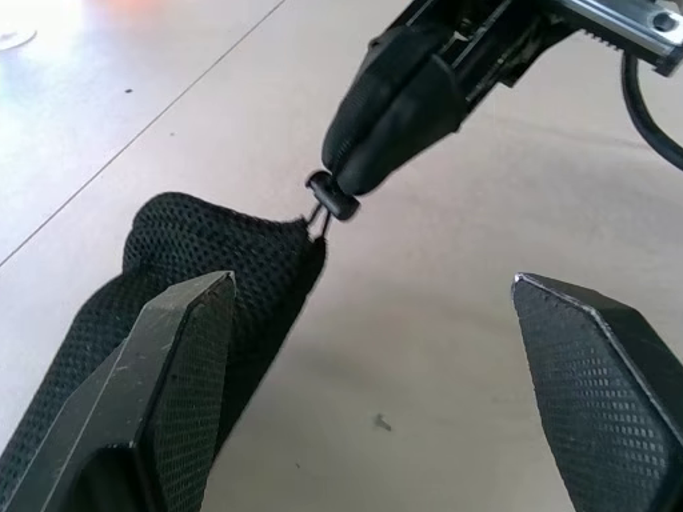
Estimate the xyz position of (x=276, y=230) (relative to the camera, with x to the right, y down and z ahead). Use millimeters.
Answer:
(-21, -8, 167)

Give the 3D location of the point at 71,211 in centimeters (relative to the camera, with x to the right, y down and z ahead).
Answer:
(-15.4, -2.6, 29.2)

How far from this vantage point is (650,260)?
29.4cm

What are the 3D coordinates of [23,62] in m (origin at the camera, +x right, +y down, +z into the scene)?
(-0.253, -0.155, 0.403)

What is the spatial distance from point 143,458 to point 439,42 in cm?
13.6

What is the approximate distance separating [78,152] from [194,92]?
10.0cm

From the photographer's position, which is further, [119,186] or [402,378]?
[119,186]

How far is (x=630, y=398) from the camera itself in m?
0.067

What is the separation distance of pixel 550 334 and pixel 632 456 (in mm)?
25

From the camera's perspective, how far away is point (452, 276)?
274mm

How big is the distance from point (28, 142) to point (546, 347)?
352mm

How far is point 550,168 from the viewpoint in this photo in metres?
0.345

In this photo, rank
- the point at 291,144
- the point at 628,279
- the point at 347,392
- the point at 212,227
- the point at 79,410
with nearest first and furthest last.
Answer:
the point at 79,410 < the point at 212,227 < the point at 347,392 < the point at 628,279 < the point at 291,144

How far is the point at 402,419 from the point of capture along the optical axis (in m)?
0.217

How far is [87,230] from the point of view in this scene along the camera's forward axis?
0.928 feet

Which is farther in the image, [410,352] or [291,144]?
[291,144]

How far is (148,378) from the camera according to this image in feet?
0.210

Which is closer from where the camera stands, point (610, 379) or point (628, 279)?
point (610, 379)

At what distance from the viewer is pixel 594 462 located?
7.3cm

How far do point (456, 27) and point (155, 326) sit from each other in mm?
140

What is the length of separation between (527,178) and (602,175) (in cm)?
5.1

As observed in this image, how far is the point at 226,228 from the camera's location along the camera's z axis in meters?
0.168

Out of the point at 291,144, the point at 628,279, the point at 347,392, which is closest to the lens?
the point at 347,392
